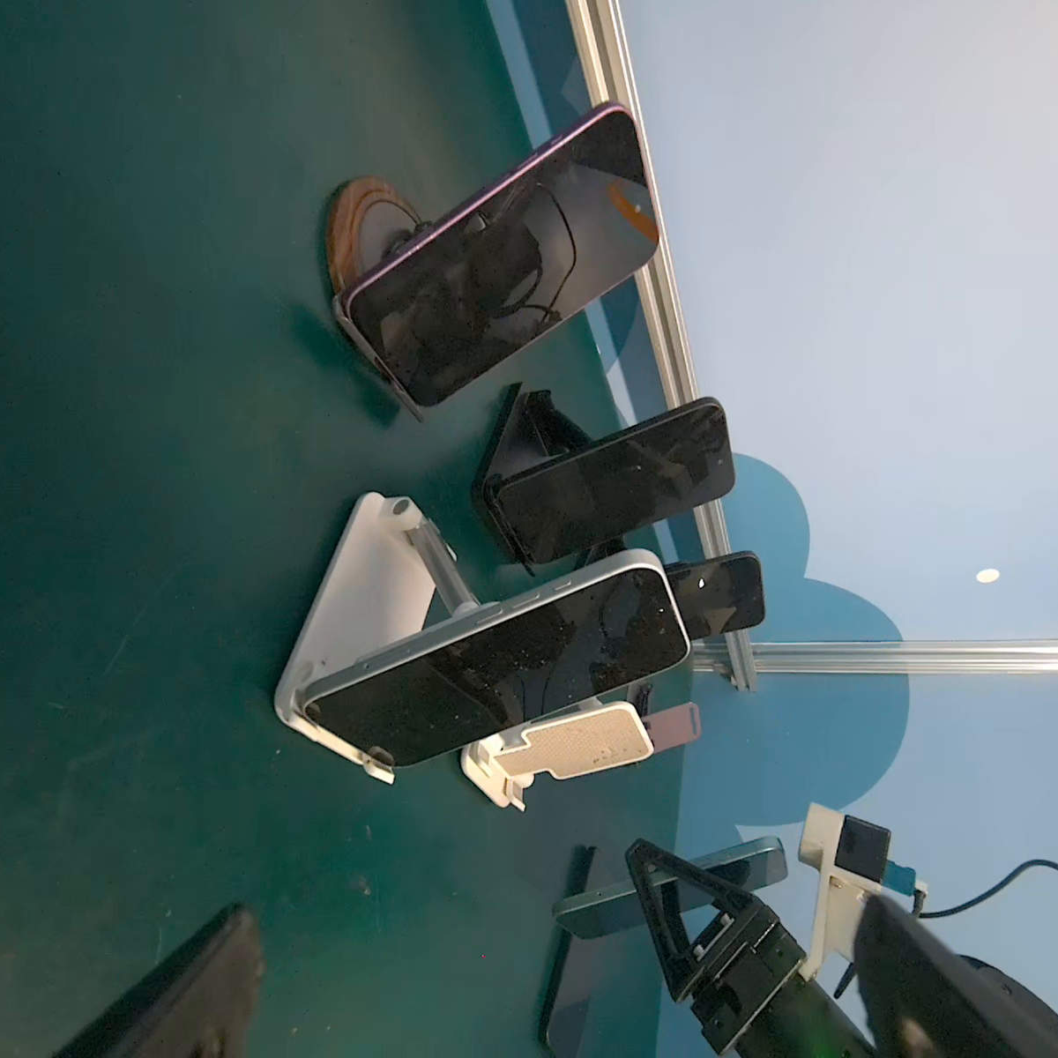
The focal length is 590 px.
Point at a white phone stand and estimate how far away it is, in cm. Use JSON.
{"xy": [573, 743], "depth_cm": 34.1}
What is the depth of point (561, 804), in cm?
45.8
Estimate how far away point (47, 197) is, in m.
0.169
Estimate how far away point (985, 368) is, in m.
0.543
